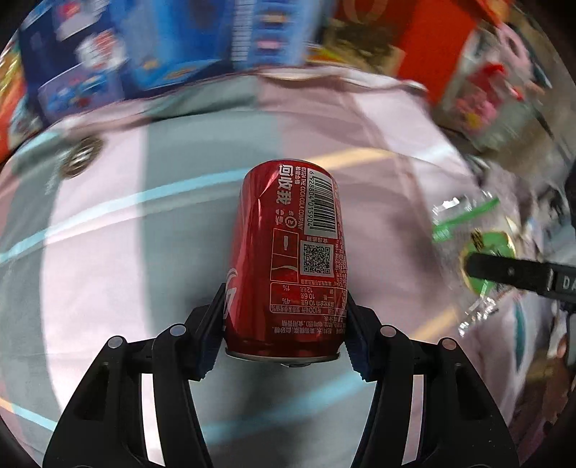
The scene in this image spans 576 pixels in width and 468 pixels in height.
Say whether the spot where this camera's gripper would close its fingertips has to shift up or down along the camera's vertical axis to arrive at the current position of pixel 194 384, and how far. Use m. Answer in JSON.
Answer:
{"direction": "down", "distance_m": 0.073}

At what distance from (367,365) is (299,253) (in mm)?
53

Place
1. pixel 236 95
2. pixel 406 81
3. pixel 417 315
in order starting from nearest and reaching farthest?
pixel 417 315
pixel 236 95
pixel 406 81

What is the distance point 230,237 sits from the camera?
0.590ft

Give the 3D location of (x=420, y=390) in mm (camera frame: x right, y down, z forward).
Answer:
(130, 147, 136)

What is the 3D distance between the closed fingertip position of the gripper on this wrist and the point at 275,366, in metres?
0.062

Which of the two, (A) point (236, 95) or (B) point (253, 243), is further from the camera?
(A) point (236, 95)

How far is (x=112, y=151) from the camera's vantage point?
205 mm

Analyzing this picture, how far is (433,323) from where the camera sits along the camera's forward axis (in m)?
0.171

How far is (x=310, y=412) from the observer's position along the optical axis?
125 millimetres

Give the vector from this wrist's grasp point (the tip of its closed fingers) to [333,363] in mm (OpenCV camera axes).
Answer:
(40, 65, 16)

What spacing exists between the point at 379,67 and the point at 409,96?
158mm

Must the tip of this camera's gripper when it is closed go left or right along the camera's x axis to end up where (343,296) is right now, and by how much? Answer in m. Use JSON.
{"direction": "right", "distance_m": 0.028}

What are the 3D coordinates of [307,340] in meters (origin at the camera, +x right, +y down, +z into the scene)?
(0.010, 0.042, 0.080)

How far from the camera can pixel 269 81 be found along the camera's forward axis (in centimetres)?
25.1

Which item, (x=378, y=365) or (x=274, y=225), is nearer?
(x=378, y=365)

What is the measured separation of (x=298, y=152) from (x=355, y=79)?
19.6cm

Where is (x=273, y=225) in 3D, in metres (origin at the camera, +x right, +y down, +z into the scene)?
(-0.003, -0.003, 0.095)

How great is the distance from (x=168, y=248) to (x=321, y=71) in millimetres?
310

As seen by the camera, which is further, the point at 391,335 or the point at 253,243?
the point at 253,243

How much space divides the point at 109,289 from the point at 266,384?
0.146m

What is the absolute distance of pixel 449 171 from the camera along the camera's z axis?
0.774 feet

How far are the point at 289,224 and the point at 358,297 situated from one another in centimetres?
11.6

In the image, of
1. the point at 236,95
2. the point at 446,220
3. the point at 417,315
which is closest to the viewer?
the point at 446,220

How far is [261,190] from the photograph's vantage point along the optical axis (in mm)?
103

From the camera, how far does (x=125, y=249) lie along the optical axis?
0.158 metres

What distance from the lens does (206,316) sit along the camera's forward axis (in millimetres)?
83
